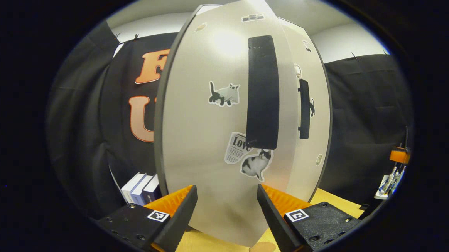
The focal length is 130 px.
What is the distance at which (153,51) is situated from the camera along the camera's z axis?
0.624m

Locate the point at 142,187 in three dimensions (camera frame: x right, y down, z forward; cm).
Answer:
(-25.6, 21.6, 27.4)

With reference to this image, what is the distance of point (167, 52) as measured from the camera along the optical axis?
0.652 metres

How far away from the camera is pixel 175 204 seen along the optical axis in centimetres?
8.9

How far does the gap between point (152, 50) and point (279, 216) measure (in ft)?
3.506

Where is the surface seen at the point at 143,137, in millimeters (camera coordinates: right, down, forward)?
(-498, 81, 636)

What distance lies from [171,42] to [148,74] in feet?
1.171

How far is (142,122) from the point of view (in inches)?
24.70

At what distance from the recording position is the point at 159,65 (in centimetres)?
63.5

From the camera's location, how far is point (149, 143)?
0.645 meters

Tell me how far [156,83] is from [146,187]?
643mm

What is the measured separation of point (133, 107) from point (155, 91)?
183 millimetres

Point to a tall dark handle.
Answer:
(262, 92)

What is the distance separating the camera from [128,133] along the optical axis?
0.609 metres

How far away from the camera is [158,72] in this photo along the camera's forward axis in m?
0.633
